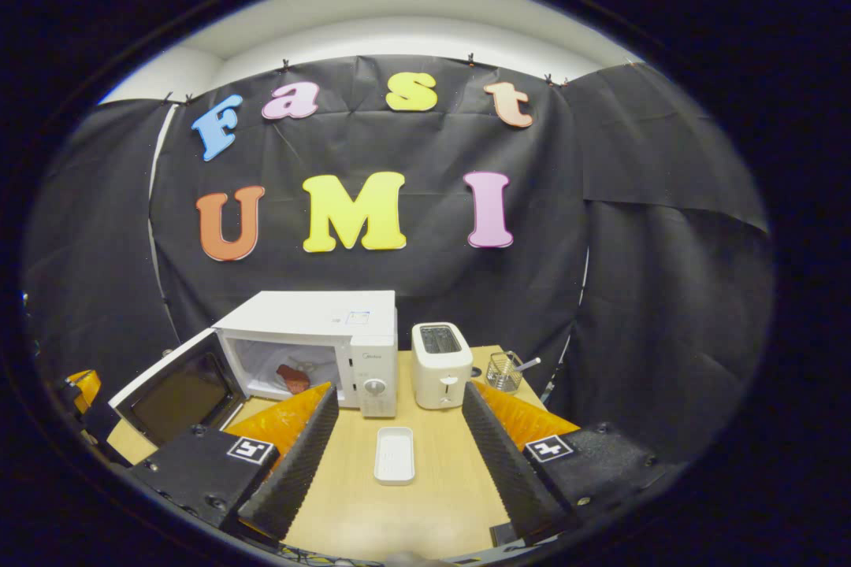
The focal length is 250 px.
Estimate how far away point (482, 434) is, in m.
0.097
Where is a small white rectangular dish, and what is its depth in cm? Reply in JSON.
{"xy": [396, 457], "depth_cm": 37.5}
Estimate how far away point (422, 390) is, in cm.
52.0
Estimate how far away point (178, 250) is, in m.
0.799
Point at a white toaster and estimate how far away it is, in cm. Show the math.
Location: (441, 353)
Opposite edges: (412, 365), (471, 364)
Span in pixels = √((471 - 412)² + (365 - 364)²) = 59 px
Actual span ≈ 12.5 cm
Depth = focal length × actual span / span in pixels = 250 × 12.5 / 59 = 53.0 cm
